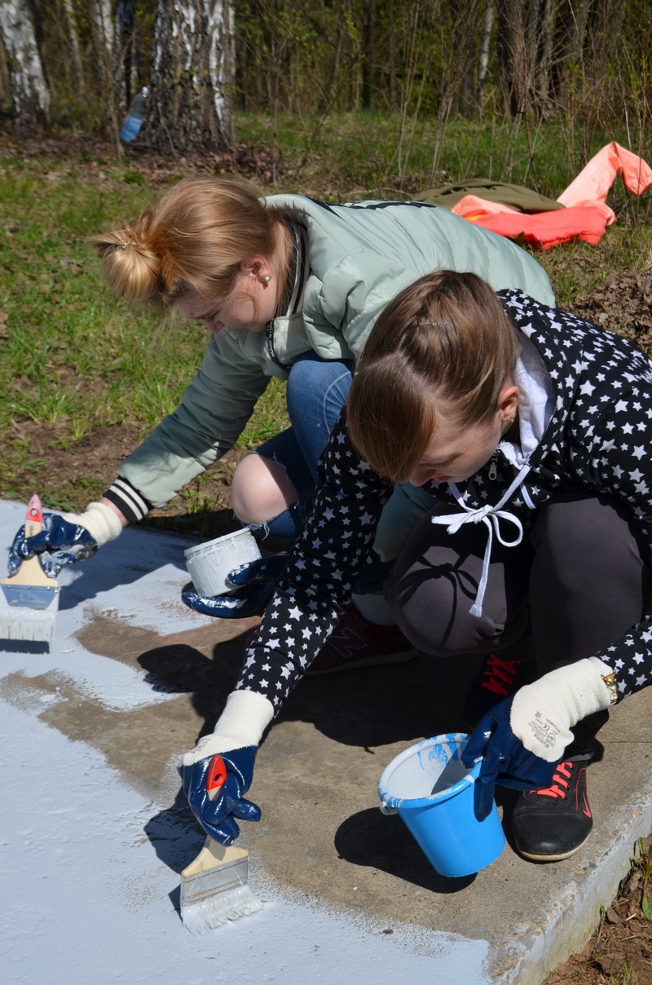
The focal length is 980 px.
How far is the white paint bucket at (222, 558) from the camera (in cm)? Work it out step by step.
Opposite edges: (189, 577), (260, 551)
True span ≈ 16.9 cm
Span in the image = √((260 - 189)² + (577 - 551)²) = 76 px
Distance = focal length · true span / span in the image = 980 · 16.9 / 76 = 217.9 cm
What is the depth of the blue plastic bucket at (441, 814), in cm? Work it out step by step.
Opposite edges: (418, 742), (465, 877)
True span ≈ 22.0 cm
Span in the image = √((465 - 418)² + (877 - 742)²) = 143 px
Distance = focal length · true span / span in the image = 980 · 22.0 / 143 = 150.8 cm
